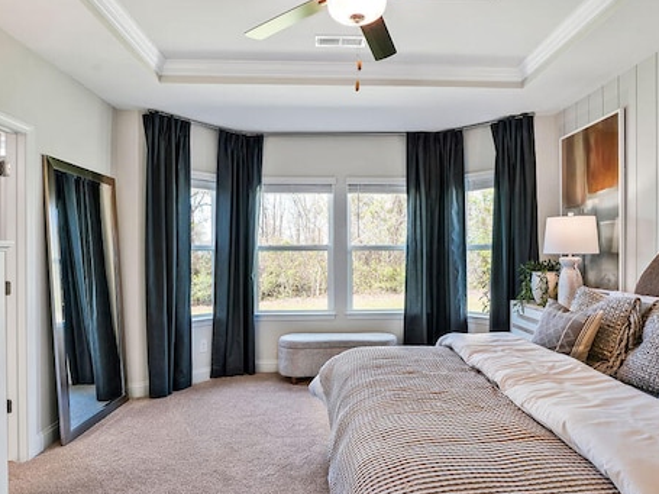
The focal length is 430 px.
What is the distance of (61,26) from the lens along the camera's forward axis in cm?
248

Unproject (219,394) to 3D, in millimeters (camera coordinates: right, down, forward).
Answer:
(-969, 1308, 3828)

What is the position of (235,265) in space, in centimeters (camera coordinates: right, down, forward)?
(-94, 19, 439)

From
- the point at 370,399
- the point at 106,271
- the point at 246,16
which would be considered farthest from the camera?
the point at 106,271

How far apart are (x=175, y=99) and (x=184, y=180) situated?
0.74 metres

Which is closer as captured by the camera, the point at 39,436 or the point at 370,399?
the point at 370,399

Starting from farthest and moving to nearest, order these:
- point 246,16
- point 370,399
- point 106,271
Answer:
point 106,271 → point 246,16 → point 370,399

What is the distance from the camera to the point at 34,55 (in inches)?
109

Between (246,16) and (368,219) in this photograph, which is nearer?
(246,16)

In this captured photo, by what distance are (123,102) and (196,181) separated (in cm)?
94

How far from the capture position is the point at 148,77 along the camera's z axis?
10.3 ft

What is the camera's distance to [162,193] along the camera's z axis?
386 centimetres

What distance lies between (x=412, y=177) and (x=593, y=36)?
2081mm

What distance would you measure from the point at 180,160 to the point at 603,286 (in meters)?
3.69

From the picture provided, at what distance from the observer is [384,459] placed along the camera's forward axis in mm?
1251

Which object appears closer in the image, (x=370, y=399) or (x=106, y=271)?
(x=370, y=399)

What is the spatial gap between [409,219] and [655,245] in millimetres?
2132

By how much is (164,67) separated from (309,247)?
218 centimetres

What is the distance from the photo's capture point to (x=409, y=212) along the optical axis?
443 cm

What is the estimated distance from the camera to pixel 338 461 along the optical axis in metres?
1.49

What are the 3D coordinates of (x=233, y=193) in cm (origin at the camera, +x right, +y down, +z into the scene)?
(-96, -54, 442)

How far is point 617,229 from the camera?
3099 mm

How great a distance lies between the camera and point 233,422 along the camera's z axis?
10.5 ft
